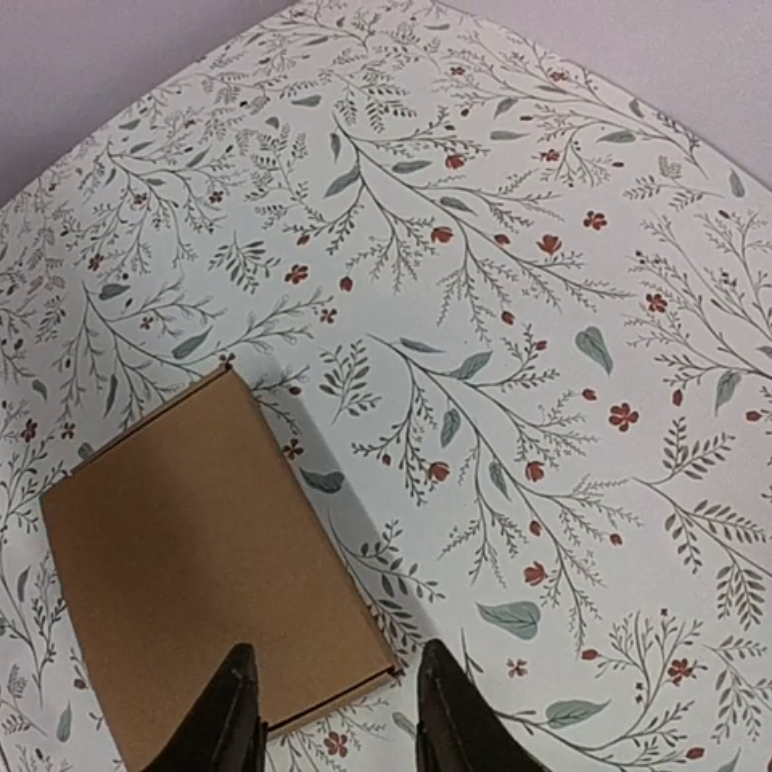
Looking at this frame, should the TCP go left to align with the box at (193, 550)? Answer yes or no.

yes

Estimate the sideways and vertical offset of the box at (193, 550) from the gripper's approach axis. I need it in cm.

It's 7.4 centimeters left and 11.2 centimeters down in the gripper's frame.

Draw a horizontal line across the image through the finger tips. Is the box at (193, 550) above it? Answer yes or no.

Yes.

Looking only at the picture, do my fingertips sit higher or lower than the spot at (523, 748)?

In the picture, the fingertips appear higher than the spot at (523, 748).

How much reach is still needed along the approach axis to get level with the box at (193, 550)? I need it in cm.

Looks like 15.4 centimeters.

